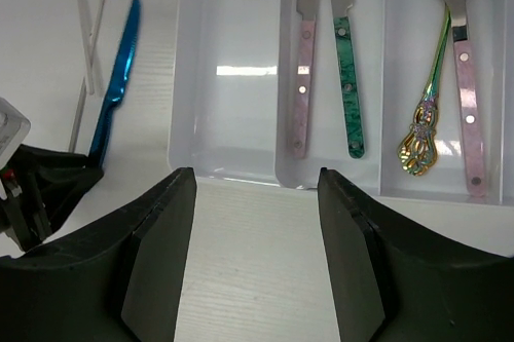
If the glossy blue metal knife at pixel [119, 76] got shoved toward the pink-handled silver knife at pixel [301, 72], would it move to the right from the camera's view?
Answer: yes
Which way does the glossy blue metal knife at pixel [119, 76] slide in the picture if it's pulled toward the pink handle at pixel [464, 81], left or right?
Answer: right
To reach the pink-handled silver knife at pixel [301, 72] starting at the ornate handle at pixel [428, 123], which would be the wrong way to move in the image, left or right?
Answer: right
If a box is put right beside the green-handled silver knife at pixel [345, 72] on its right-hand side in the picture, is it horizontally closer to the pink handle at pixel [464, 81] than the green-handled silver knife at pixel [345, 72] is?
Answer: yes
